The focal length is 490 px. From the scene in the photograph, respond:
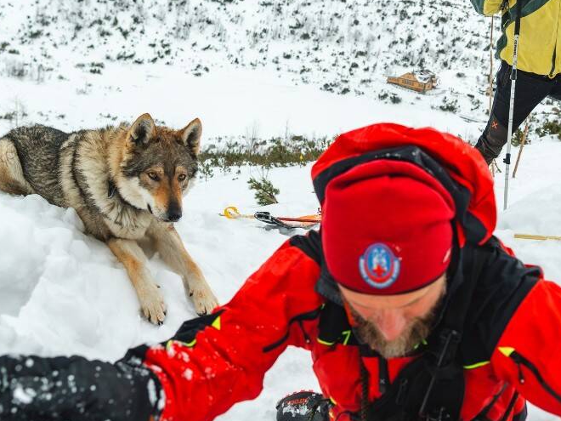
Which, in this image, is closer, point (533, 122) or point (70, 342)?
point (70, 342)

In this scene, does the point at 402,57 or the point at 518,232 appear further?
the point at 402,57

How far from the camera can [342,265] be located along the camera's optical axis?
1.39 m

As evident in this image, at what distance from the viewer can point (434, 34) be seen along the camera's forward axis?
81.1ft

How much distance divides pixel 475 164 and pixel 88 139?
3.09m

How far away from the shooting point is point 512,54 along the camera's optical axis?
13.8 ft

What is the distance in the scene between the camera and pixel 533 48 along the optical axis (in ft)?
13.1

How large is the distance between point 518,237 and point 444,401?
7.61 ft

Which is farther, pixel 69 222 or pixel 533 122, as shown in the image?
pixel 533 122

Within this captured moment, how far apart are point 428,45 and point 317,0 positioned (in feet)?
20.5

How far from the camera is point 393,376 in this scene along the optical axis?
1.60m

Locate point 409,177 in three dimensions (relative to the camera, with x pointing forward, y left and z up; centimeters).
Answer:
(132, -35, 9)

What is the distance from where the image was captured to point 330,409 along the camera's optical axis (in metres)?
2.02

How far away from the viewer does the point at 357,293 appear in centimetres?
139

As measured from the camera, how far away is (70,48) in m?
19.3

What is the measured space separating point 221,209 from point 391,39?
21247 mm

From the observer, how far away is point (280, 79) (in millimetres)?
19760

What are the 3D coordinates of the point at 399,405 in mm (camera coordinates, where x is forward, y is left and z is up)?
(1616, -396, -642)

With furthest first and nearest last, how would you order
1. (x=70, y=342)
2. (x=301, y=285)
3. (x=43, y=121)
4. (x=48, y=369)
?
(x=43, y=121) > (x=70, y=342) > (x=301, y=285) > (x=48, y=369)

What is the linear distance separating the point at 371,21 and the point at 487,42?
5980 mm

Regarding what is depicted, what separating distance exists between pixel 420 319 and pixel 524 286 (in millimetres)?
320

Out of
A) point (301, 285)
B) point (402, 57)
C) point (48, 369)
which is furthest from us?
point (402, 57)

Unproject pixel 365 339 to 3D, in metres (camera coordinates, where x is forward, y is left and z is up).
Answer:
(1.55, -0.27, -0.41)
